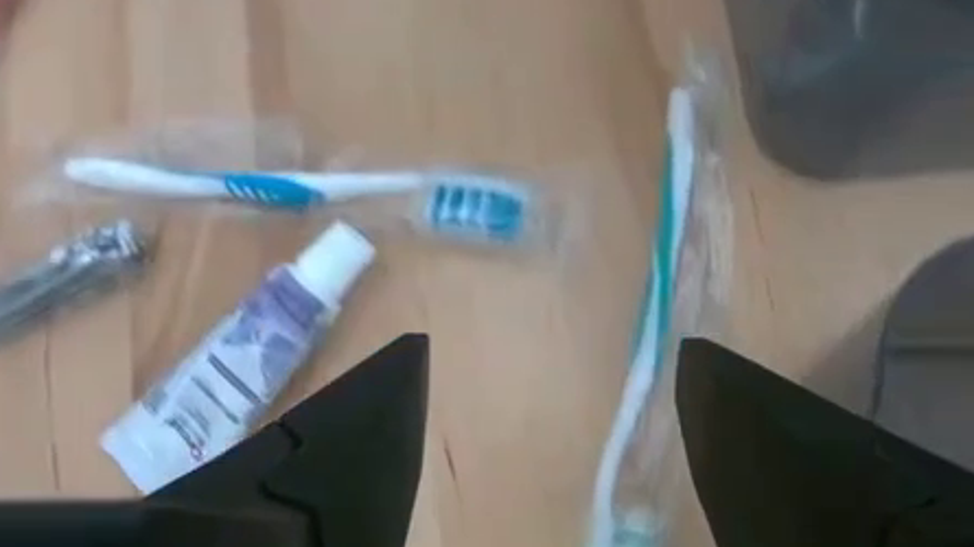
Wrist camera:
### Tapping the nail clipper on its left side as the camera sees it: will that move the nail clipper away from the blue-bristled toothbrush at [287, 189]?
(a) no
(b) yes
a

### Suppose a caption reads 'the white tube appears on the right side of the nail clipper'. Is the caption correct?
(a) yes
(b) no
a

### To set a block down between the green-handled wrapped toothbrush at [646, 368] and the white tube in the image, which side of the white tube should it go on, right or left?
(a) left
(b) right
b

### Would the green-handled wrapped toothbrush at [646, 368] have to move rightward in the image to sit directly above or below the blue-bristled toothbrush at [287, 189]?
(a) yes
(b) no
b

